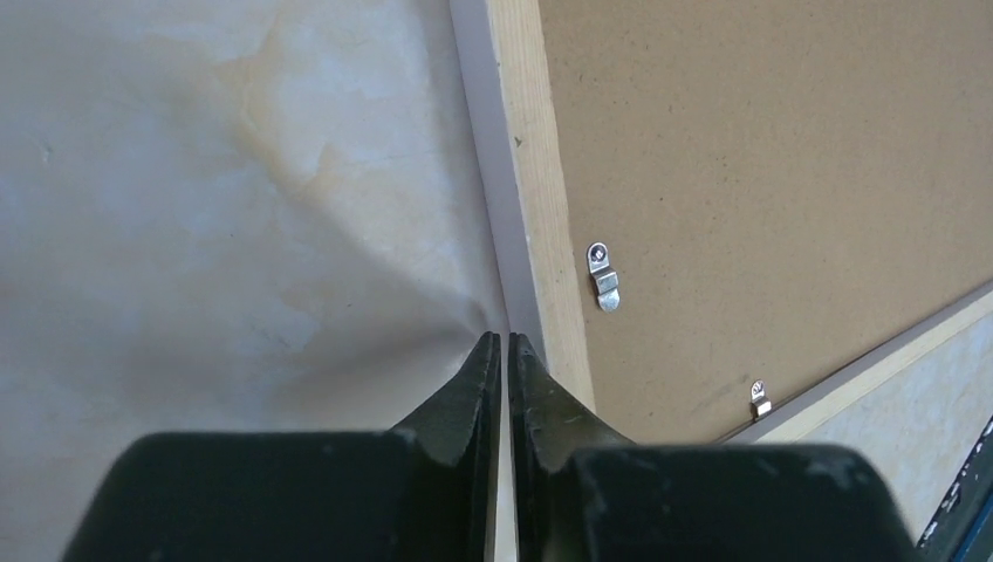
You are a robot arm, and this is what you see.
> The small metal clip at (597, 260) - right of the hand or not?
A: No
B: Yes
B
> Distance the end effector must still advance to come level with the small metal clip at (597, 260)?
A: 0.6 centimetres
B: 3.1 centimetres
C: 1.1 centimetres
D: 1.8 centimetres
B
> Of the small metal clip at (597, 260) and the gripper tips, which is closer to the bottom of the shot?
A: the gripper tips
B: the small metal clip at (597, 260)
A
